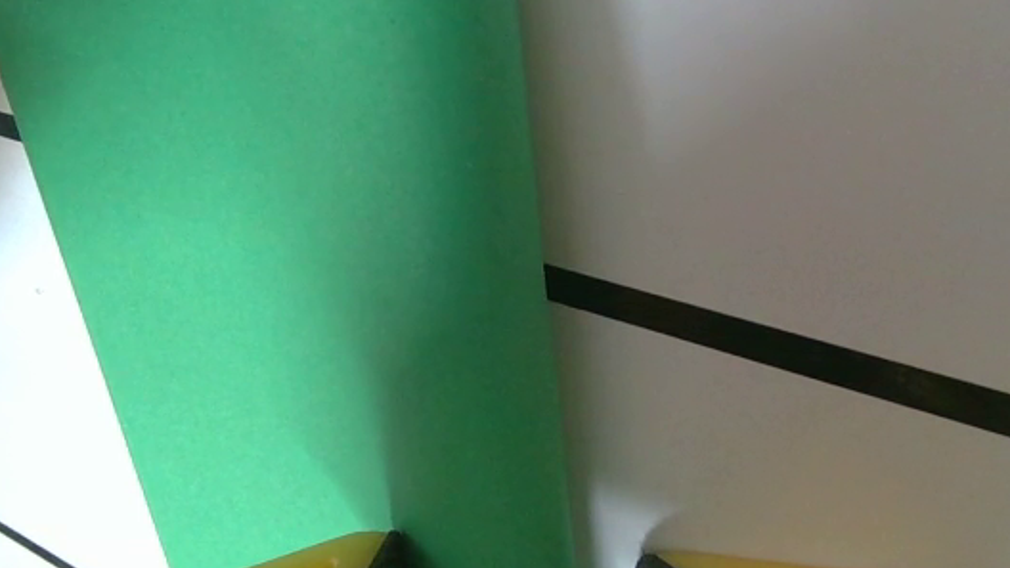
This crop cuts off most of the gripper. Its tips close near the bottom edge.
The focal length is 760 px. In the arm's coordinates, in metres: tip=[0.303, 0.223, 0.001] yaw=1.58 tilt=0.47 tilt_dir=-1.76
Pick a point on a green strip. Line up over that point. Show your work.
Green strip: at (251, 25)
Going straight down, the gripper lands at: (542, 566)
Error right in the image ~ -0.026 m
Error up in the image ~ 0.063 m
Image right, in the arm's axes = (cos(yaw), sin(yaw)) = (cos(1.58), sin(1.58)) = (-0.009, 1.000)
Image up, in the arm's axes = (-sin(yaw), cos(yaw)) = (-1.000, -0.009)
Move = error right * image right + error up * image up = -0.026 * (-0.009, 1.000) + 0.063 * (-1.000, -0.009) = (-0.063, -0.027) m
New position = tip + move = (0.303, 0.223) + (-0.063, -0.027) = (0.240, 0.196) m
Distance to move = sqrt((-0.063)**2 + (-0.027)**2) = 0.069 m
Lined up before moving (within 0.02 m)? 0.069 >= 0.02, so no
